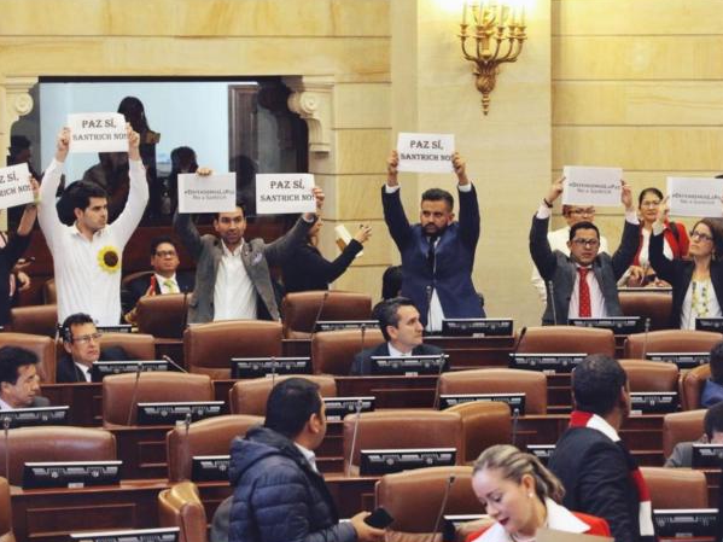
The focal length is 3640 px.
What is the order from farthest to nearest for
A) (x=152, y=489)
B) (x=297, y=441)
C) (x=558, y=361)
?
(x=558, y=361)
(x=152, y=489)
(x=297, y=441)

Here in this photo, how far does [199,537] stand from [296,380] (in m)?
1.32

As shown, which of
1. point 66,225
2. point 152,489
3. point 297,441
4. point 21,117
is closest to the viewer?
point 297,441

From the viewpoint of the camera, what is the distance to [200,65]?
24367 mm

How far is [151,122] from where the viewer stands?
81.0 ft

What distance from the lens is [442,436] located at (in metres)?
13.5

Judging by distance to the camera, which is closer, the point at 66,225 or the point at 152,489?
the point at 152,489

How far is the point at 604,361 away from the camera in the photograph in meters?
10.2

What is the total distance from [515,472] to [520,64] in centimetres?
1565

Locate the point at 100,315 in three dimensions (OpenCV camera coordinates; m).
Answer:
(-1.30, 0.22, 18.22)

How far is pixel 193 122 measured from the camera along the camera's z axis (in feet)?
81.7

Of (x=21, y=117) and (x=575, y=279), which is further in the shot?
(x=21, y=117)

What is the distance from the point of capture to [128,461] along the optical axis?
14734 millimetres

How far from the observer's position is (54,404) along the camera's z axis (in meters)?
15.9

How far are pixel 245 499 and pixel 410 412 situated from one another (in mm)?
3489

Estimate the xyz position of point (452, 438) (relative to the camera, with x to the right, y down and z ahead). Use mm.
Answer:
(336, 623, 13511)

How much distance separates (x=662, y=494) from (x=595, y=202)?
24.0ft

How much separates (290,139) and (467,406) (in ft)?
37.6

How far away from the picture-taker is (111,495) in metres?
13.0

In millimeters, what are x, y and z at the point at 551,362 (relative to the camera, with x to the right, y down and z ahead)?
(856, 414, 16425)

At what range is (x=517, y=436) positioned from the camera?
14.8 m

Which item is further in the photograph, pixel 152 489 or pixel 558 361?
pixel 558 361

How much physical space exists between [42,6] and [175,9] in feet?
3.42
